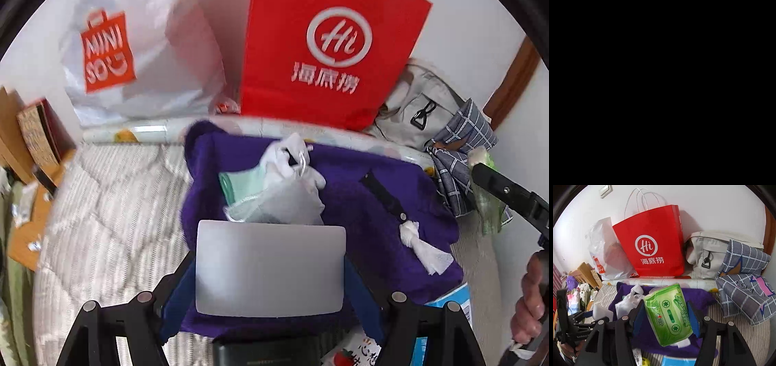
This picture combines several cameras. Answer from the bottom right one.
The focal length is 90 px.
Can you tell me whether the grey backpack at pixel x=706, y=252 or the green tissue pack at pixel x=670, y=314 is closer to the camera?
the green tissue pack
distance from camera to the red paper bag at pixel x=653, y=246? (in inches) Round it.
approx. 11 inches
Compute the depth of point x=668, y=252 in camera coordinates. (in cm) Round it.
approx. 28 centimeters
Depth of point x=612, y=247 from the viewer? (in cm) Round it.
approx. 31 centimeters
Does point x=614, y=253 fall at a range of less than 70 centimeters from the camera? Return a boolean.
true
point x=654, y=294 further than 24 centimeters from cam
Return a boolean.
false
